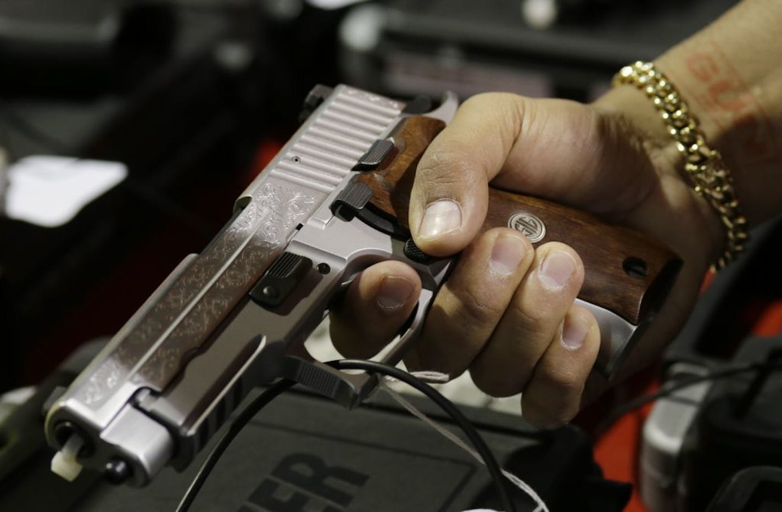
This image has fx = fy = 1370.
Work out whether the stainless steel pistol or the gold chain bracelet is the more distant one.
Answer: The gold chain bracelet.
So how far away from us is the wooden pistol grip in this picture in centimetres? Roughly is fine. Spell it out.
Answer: Forty-four centimetres.
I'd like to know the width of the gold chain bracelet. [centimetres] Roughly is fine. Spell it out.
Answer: One centimetre.
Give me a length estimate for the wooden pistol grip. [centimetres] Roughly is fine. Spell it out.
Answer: Ten centimetres.
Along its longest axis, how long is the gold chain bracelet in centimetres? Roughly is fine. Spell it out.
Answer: Eight centimetres.
